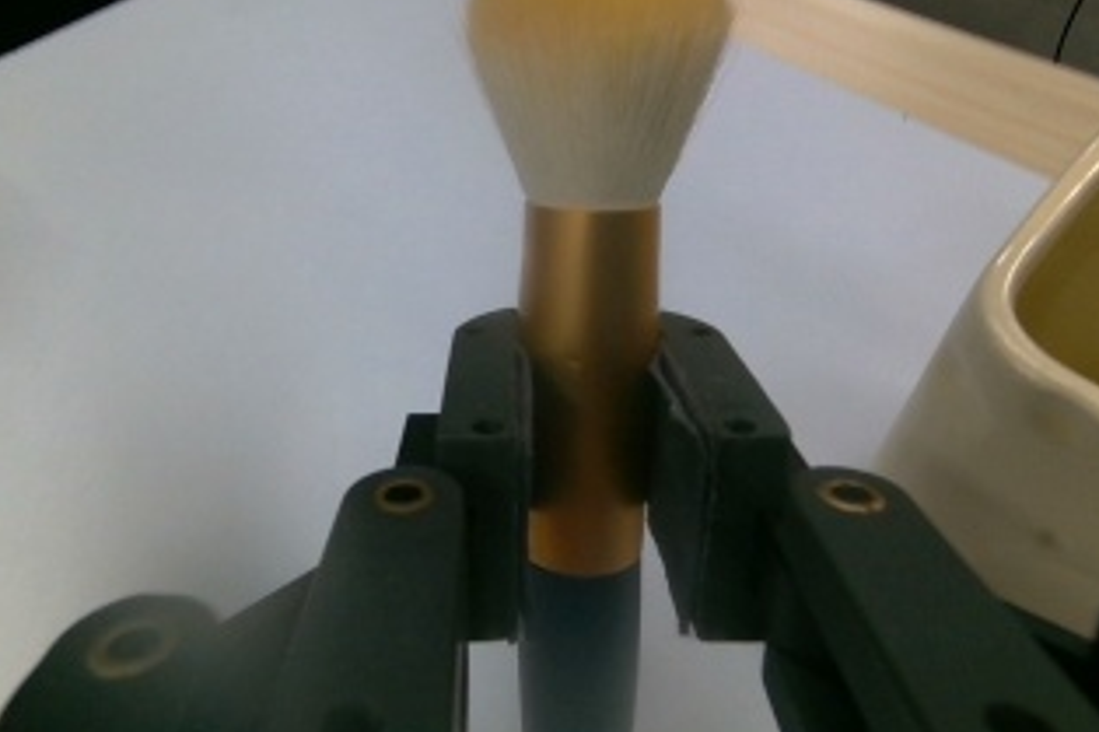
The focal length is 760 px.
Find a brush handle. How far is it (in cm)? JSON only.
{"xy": [579, 632], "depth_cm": 8.8}
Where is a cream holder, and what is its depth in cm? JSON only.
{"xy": [1093, 509], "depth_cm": 11.3}
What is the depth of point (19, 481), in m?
0.247
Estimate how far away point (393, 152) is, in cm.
32.9
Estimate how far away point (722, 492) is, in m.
0.066
